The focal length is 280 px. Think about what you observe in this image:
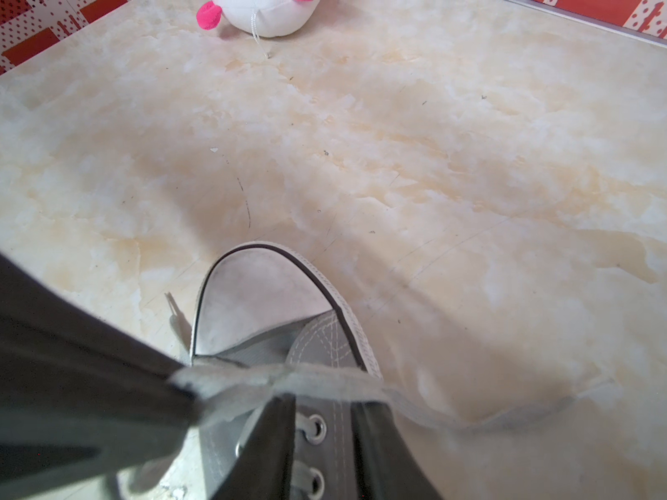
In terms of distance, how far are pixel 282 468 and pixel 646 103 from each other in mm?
333

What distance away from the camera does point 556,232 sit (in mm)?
185

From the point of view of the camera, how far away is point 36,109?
28.6cm

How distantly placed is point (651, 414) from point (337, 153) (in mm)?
226

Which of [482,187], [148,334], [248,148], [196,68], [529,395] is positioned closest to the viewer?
[529,395]

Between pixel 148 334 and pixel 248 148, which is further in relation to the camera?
pixel 248 148

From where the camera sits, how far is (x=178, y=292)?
0.612ft

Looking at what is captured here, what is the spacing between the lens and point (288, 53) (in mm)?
287

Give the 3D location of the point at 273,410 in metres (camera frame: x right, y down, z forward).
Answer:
(-0.017, 0.043, 0.081)

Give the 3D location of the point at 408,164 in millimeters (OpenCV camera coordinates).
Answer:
(57, -61, 216)

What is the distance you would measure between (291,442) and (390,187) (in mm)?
171

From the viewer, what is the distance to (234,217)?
208 mm

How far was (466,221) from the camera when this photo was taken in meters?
0.193

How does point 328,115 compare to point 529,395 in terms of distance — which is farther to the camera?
point 328,115

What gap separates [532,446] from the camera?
0.141 meters

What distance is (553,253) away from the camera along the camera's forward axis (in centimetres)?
18.0

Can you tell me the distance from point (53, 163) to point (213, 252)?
7.89 inches

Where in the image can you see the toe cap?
(259, 298)
